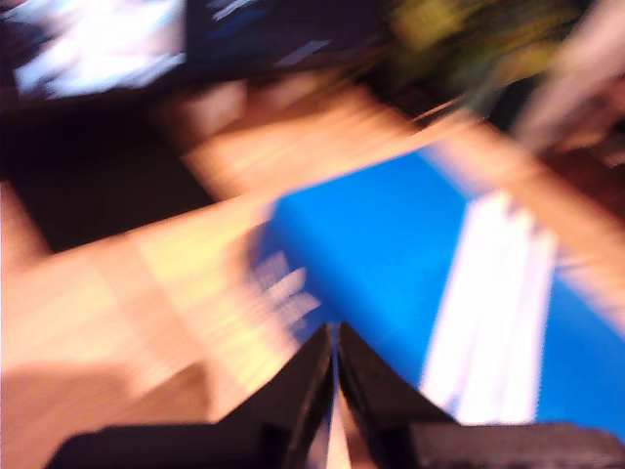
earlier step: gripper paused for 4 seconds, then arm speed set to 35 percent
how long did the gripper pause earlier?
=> 4 seconds
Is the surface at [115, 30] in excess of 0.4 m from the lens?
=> No.
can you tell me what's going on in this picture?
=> a black gripper is over a wooden surface with a bright blue block-shaped object that has white stripes, and there's blurry dark stuff and some greenery behind it.
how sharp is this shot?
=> pretty blurry, especially the background
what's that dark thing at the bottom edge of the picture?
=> the gripper's black fingers
